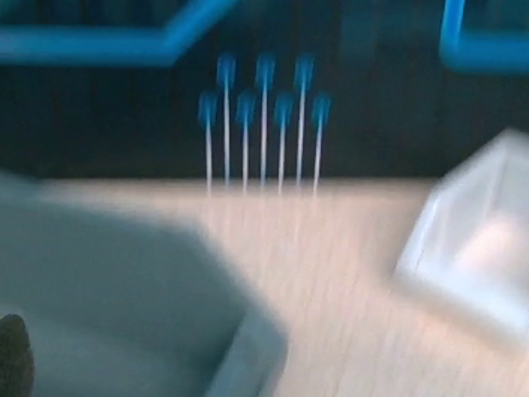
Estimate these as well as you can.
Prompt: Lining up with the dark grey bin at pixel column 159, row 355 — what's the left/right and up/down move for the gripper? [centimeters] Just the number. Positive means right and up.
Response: [-10.1, -23.8]

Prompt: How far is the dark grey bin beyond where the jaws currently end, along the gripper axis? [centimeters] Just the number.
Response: 21.4

